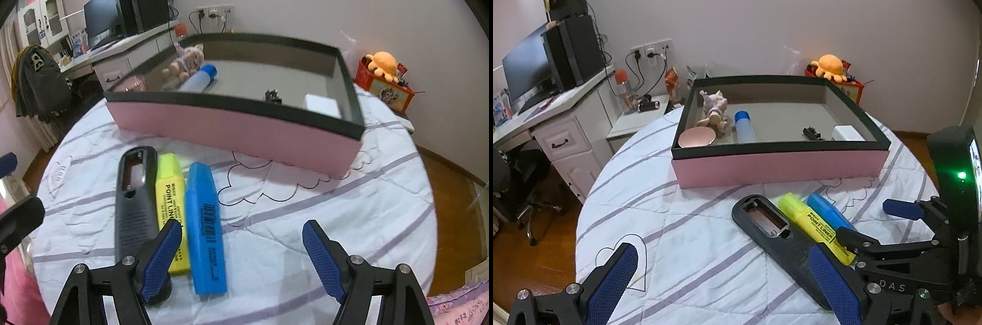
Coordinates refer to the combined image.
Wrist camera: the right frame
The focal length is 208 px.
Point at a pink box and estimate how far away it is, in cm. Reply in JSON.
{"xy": [780, 164], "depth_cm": 22.8}
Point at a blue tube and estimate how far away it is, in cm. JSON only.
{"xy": [744, 128], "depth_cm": 28.1}
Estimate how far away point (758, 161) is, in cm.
22.4
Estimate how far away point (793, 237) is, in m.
0.181
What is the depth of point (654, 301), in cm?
15.8
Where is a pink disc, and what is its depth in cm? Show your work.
Pixel: (696, 137)
Edge pixels: (678, 139), (715, 135)
Span in the image = √((715 − 678)² + (139 − 135)²) = 37 px
Physical span ≈ 4.4 cm
Depth = focal length × physical span / span in the image = 208 × 4.4 / 37 = 24.7 cm
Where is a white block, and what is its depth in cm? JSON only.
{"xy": [847, 133], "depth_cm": 26.5}
